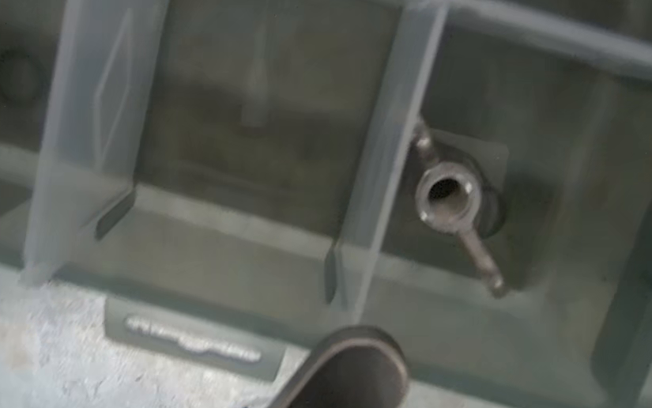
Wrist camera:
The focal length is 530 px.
Along the camera's viewing axis, the silver wing nut at [342, 376] is 83 millimetres out.
The estimated depth of the point at [243, 124] from the camera is 155 millimetres.
The point at [308, 212] is at a depth of 163 millimetres.
